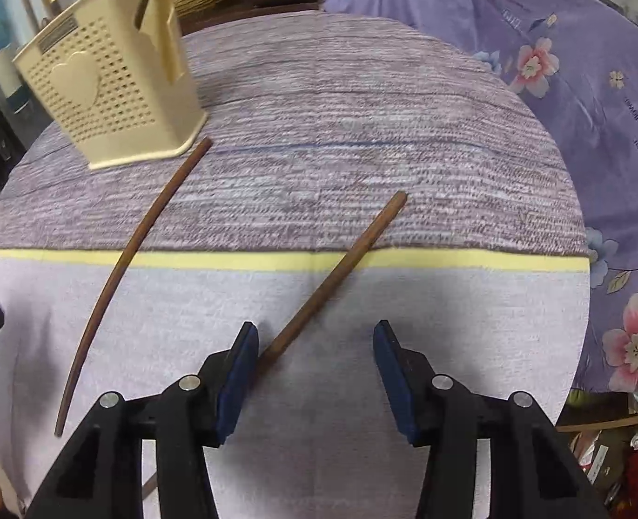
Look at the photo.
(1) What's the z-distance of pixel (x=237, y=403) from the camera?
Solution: approximately 7.7cm
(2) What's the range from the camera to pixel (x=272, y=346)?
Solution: approximately 12.6cm
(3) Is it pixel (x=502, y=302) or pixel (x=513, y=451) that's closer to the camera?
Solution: pixel (x=513, y=451)
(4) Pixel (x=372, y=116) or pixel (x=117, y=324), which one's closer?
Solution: pixel (x=117, y=324)
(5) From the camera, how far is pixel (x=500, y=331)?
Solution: approximately 11.9cm
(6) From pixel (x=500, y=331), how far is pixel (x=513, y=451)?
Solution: approximately 8.8cm
